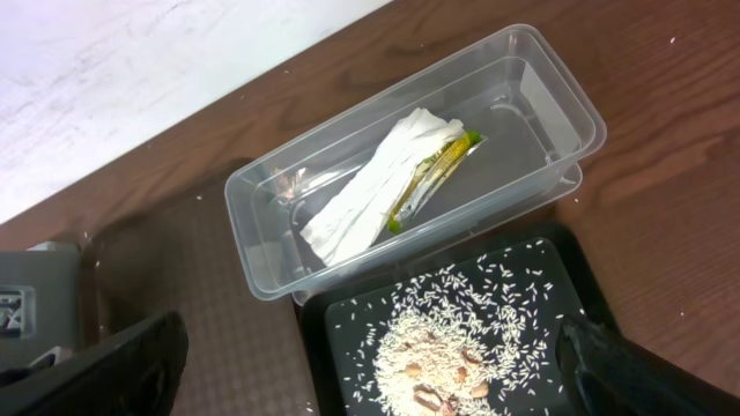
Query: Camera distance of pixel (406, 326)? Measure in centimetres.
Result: 38.0 cm
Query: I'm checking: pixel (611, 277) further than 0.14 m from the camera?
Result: yes
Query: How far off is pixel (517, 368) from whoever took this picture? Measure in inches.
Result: 13.5 in
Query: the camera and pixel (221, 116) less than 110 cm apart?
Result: yes
